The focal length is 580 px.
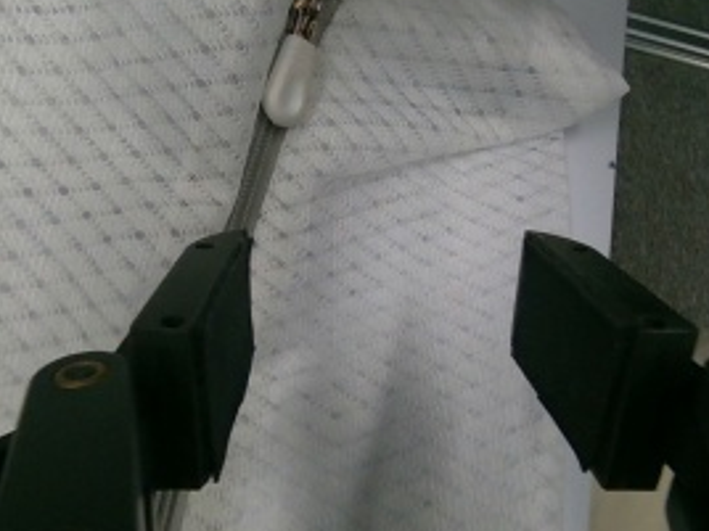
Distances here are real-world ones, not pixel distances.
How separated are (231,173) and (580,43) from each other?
100 millimetres

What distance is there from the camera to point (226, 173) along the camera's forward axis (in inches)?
5.77

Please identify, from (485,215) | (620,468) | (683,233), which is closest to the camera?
(620,468)

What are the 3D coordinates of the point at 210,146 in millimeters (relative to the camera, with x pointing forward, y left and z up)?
(146, 37, 30)

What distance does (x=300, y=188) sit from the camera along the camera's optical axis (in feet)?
0.485

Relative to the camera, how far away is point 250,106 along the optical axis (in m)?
0.148

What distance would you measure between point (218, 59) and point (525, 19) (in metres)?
0.080

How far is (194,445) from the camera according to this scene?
76 millimetres

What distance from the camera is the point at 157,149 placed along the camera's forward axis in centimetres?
14.3

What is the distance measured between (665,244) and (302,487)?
91.4cm

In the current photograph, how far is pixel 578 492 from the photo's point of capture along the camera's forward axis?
128mm

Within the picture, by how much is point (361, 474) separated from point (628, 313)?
72mm

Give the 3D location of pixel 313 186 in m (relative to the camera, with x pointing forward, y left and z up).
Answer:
(0.149, 0.011, 0.020)

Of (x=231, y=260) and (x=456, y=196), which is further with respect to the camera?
(x=456, y=196)

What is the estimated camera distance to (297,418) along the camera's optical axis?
0.424ft

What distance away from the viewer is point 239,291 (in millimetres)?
94

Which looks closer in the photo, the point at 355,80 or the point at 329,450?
the point at 329,450

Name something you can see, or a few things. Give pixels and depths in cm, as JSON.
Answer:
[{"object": "zipper", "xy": [252, 188], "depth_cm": 14.5}]
